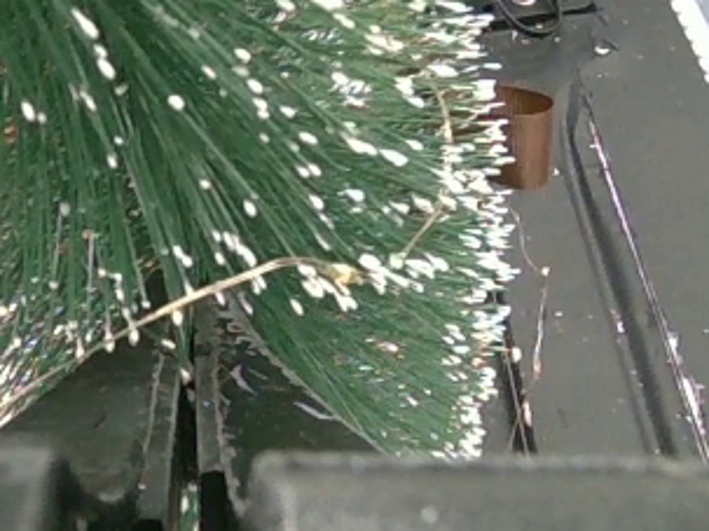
The surface at 209,10 is at a depth of 9.5 cm.
The surface at 422,387 and the surface at 207,323 differ in depth, and the closer of them is the surface at 207,323.
As far as I can tell, the surface at 263,45 is 10.1 cm from the camera.
The distance from the camera to the surface at 244,164 is 10.6 cm.
Seen from the camera, the surface at 391,104 lies at a depth of 12.0 cm.
In camera coordinates, the surface at 597,263 has a depth of 42.4 cm.
